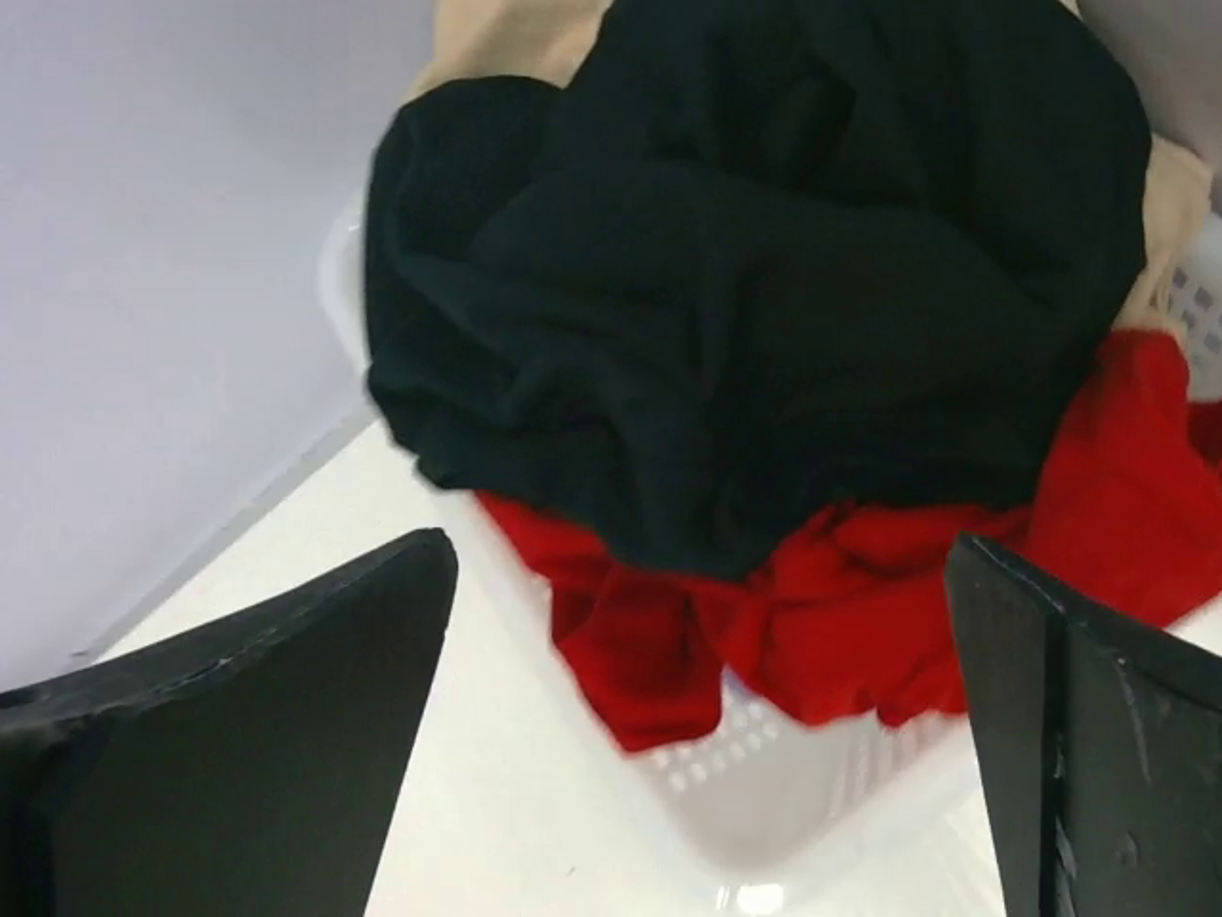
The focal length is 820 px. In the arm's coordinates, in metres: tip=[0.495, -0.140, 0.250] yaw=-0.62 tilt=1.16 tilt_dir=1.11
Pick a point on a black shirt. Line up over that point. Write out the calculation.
Black shirt: at (760, 287)
Where the gripper would land: (826, 597)
Error right in the picture ≈ -0.003 m
Error up in the picture ≈ 0.078 m
Picture right, in the arm's axes = (cos(yaw), sin(yaw)) = (cos(-0.62), sin(-0.62)) = (0.814, -0.581)
Picture up, in the arm's axes = (-sin(yaw), cos(yaw)) = (0.581, 0.814)
Move = error right · picture right + error up · picture up = -0.003 · (0.814, -0.581) + 0.078 · (0.581, 0.814) = (0.043, 0.065) m
Goal = tip + move = (0.495, -0.140) + (0.043, 0.065) = (0.538, -0.075) m
Distance to move = √(0.043² + 0.065²) = 0.078 m
Lined up before the move (within 0.02 m)? 0.078 ≥ 0.02, so no
